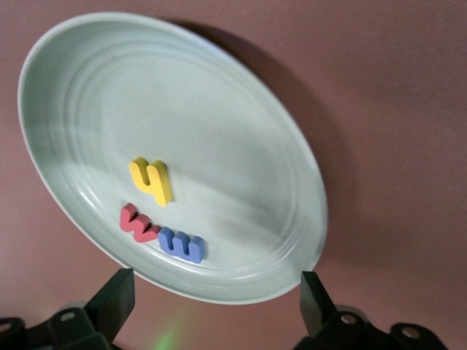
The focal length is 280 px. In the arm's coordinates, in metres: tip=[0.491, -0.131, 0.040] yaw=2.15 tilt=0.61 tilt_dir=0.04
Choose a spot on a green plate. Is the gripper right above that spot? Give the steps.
Green plate: pixel (219, 109)
Where the gripper would land: (240, 236)
Gap right in the image ≈ -0.010 m
Gap up in the image ≈ 0.090 m
Image right, in the arm's axes = (cos(yaw), sin(yaw)) = (cos(2.15), sin(2.15)) = (-0.547, 0.837)
Image up, in the arm's axes = (-sin(yaw), cos(yaw)) = (-0.837, -0.547)
Move = gap right · image right + gap up · image up = -0.010 · (-0.547, 0.837) + 0.090 · (-0.837, -0.547) = (-0.070, -0.058) m
Target = tip + move = (0.491, -0.131) + (-0.070, -0.058) = (0.421, -0.189) m
Distance to move = √((-0.070)² + (-0.058)²) = 0.091 m
Lined up (within 0.02 m)? 0.091 ≥ 0.02, so no
